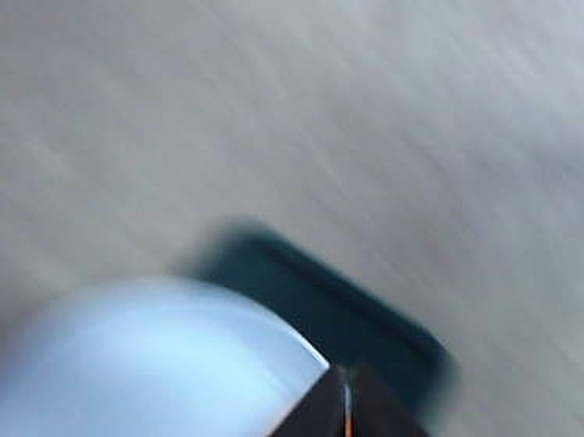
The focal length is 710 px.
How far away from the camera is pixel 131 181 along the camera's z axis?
1.650 feet

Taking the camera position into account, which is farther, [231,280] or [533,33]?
[533,33]

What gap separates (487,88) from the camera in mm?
591

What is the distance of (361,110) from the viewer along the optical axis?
0.56 meters

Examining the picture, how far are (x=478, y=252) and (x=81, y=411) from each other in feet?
0.89

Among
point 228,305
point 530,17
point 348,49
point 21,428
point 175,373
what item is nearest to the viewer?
point 21,428

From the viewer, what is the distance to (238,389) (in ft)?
1.35

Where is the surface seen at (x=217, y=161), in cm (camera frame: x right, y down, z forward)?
(-5.3, -4.1, 51.9)

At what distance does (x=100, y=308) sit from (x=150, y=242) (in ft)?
0.18

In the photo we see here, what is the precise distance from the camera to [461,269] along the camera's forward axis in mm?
479

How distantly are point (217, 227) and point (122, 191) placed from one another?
0.234ft

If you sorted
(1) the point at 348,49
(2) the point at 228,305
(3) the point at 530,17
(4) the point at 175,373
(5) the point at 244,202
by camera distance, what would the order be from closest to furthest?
1. (4) the point at 175,373
2. (2) the point at 228,305
3. (5) the point at 244,202
4. (1) the point at 348,49
5. (3) the point at 530,17

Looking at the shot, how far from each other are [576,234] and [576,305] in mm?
61

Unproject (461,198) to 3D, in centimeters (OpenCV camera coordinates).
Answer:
(12.5, -1.4, 51.6)

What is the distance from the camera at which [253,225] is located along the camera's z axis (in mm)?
487

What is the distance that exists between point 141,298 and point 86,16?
27.4 centimetres

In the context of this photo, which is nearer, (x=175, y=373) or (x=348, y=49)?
(x=175, y=373)

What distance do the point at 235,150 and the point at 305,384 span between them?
19.4 cm

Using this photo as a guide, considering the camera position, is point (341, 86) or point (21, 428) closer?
point (21, 428)

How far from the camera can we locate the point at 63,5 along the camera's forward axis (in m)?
0.60

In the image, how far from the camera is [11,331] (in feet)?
1.42

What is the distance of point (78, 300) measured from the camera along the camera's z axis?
447mm

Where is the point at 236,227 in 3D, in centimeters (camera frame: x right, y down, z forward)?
(-3.7, 0.6, 48.5)
